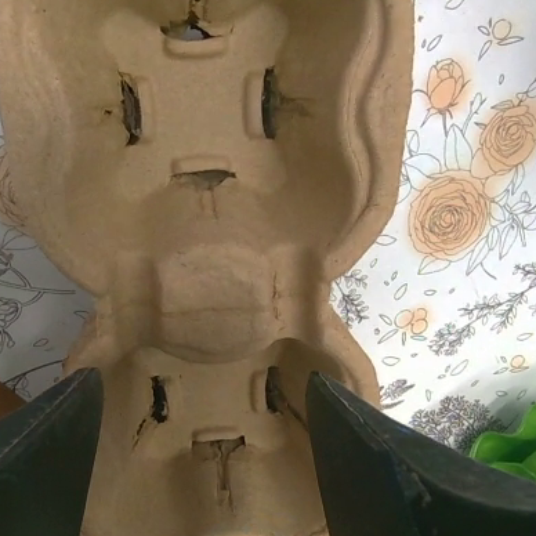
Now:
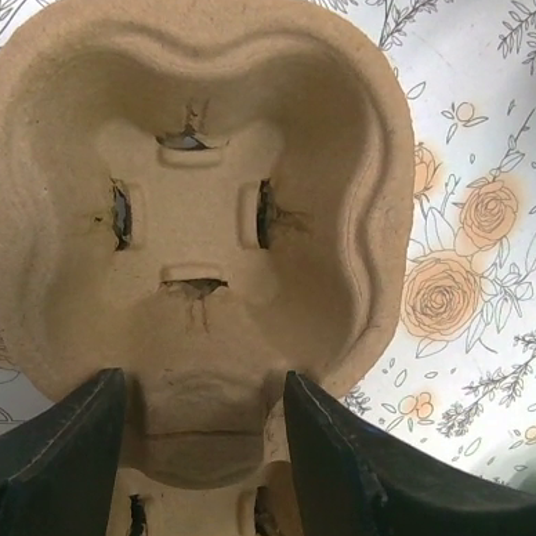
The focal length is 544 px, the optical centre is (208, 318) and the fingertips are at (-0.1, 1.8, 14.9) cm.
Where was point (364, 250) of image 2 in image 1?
[363, 130]
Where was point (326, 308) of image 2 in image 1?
[329, 190]
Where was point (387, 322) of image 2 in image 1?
[386, 200]
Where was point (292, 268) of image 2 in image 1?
[296, 155]
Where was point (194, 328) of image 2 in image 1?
[204, 215]
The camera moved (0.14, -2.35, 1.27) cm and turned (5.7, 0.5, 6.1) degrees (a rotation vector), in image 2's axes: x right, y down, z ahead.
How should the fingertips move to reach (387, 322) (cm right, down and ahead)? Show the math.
In image 1: (386, 200)
Lens distortion: small
With the camera's turn undone = (386, 200) rotated by (-5.7, -0.5, -6.1) degrees = (367, 238)
Disparity in y = 238 - 322 = -84 px
Pixels from centre = 238 - 318 = -80 px
Depth = (focal length * move down - pixels from centre * move ahead) / disparity = (544 * (-2.35) - (-80) * 1.27) / (-84) = (-1278.4 - (-101.6)) / (-84) = -1176.8 / (-84) = 14.0 cm
Right of the camera = (x - centre x) * depth / focal length = (387 - 208) * 14.0 / 544 = 4.6 cm
Down from the camera = (y - centre y) * depth / focal length = (322 - 318) * 14.0 / 544 = 0.1 cm
From the fingertips = (right, down, depth) - fingertips = (4.6, 0.1, 14.0) - (-0.1, 1.8, 14.9) = (4.7, -1.7, -0.9) cm
Between the fingers? no
